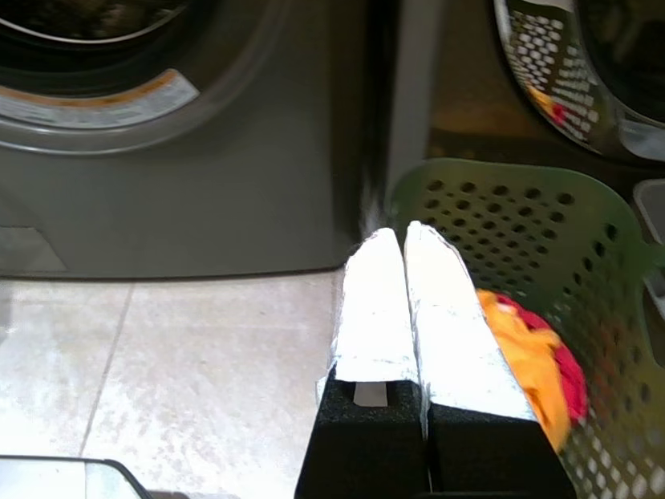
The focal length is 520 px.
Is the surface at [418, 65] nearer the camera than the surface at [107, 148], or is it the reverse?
The surface at [418, 65].
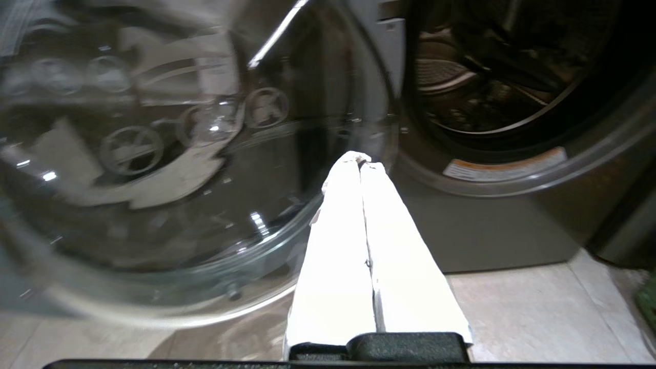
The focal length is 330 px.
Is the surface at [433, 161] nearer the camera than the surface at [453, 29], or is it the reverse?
The surface at [433, 161].
